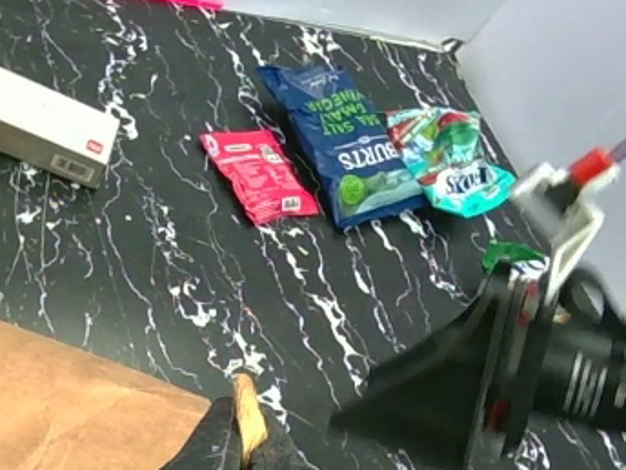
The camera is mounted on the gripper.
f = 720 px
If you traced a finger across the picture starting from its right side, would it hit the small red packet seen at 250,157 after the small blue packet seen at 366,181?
yes
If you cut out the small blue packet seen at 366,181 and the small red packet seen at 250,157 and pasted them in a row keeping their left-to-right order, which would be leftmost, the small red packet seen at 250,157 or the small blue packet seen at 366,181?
the small red packet
